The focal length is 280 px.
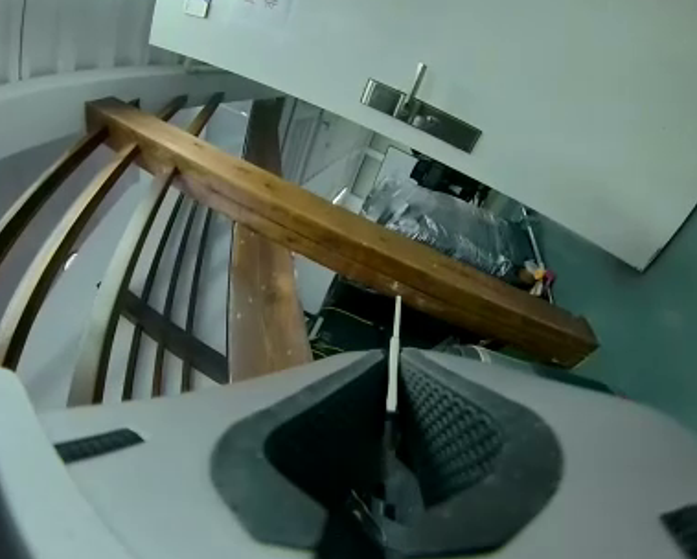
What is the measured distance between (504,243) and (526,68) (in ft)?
3.66

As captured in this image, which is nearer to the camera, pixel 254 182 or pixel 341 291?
pixel 254 182

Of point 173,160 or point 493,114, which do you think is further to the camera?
point 173,160

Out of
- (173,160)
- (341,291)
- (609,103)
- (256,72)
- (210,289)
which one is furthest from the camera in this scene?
(210,289)

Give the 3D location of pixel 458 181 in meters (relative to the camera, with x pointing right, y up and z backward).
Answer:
(1.279, 1.124, -2.911)

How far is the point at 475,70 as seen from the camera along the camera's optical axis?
533mm

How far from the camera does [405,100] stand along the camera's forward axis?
0.64 meters

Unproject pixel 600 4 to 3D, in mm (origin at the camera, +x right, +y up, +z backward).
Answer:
(615, 658, -297)

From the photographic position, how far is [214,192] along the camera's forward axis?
912mm

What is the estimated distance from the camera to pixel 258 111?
1960mm

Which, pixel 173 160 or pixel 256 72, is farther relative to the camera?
pixel 173 160

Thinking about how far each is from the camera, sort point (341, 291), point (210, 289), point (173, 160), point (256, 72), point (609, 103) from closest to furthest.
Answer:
point (609, 103) < point (256, 72) < point (173, 160) < point (341, 291) < point (210, 289)

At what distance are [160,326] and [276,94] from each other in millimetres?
2191

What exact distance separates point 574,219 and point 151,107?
2059 mm

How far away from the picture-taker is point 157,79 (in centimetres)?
114.1

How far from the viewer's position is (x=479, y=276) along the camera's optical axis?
942mm

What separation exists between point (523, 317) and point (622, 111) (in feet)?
2.40

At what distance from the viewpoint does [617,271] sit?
0.85m

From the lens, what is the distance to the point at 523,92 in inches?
20.75

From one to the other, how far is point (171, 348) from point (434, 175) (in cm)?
306.8

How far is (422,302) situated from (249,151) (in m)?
1.20

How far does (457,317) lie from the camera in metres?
0.93

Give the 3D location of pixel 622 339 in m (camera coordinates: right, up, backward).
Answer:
(1.011, -0.285, -0.769)
